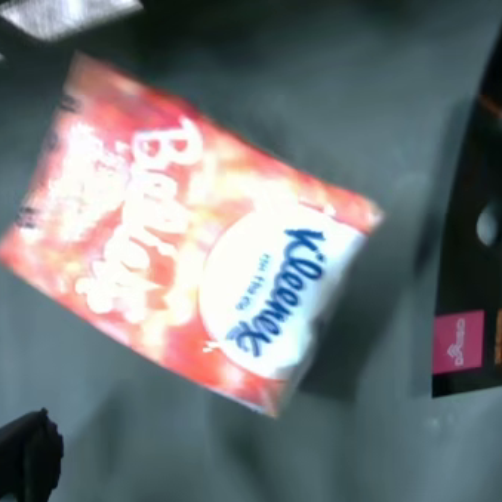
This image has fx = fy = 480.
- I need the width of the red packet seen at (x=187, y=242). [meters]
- The red packet seen at (x=187, y=242): about 0.087 m.
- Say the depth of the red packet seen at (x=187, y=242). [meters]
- Looks like 0.124 m.
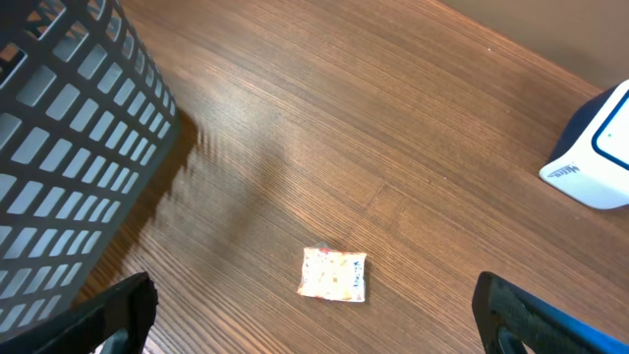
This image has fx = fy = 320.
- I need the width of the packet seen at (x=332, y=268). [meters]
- The packet seen at (x=332, y=268): about 0.066 m.
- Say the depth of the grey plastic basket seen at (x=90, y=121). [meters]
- Looks like 0.255 m.
